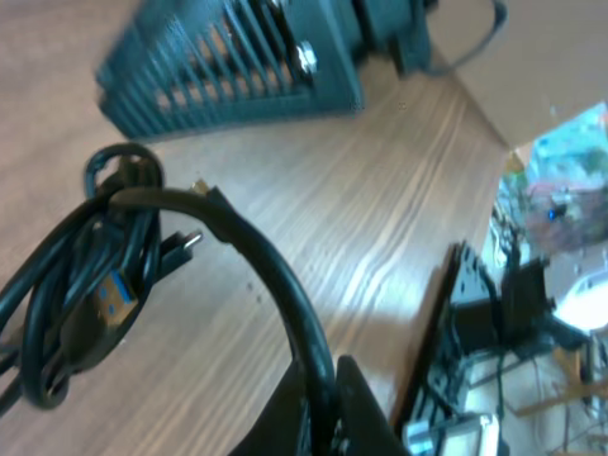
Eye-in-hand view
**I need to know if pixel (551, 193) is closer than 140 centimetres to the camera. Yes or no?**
No

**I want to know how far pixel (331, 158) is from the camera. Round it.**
Looks like 50 centimetres.

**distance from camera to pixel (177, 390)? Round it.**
I'd estimate 31 centimetres.

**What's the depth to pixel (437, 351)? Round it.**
About 47 centimetres from the camera.

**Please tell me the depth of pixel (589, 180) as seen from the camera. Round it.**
It's about 220 centimetres away.

